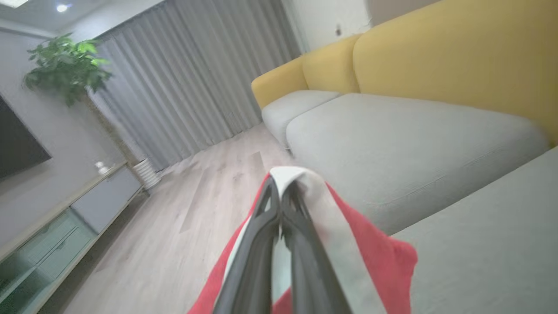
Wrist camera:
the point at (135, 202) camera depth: 8.8 feet
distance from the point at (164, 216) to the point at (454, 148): 6.8 feet
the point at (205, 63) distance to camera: 10.5 feet
